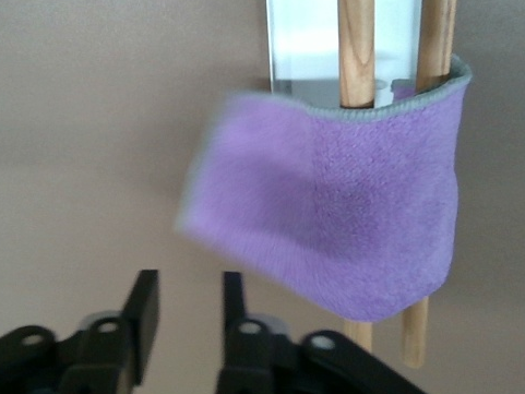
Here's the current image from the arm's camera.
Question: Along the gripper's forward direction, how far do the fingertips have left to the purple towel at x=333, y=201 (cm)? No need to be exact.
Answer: roughly 3 cm

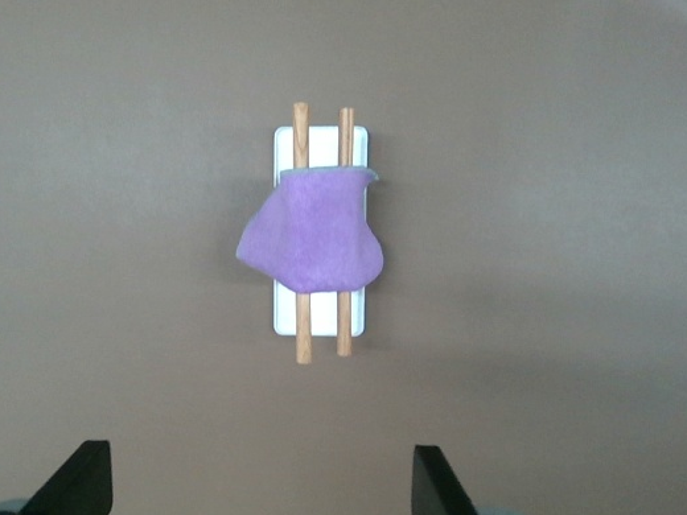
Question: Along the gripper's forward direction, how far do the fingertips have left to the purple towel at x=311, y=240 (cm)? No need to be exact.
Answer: roughly 31 cm

